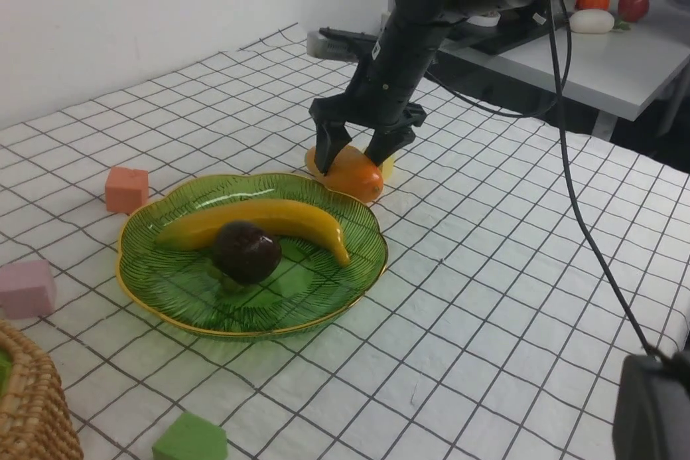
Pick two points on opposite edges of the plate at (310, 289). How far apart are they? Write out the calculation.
True size: about 25.1 cm
Edge pixels: (117, 261), (387, 252)
Apparent size = sqrt((387 - 117)^2 + (261 - 252)^2) = 270 px
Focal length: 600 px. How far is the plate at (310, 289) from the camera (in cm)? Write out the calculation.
Distance = focal length * true size / apparent size = 600 * 25.1 / 270 = 55.8 cm
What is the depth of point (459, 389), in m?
0.537
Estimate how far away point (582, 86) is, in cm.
121.3
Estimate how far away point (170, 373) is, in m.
0.505
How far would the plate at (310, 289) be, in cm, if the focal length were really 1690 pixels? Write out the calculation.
Distance = focal length * true size / apparent size = 1690 * 25.1 / 270 = 157.1 cm
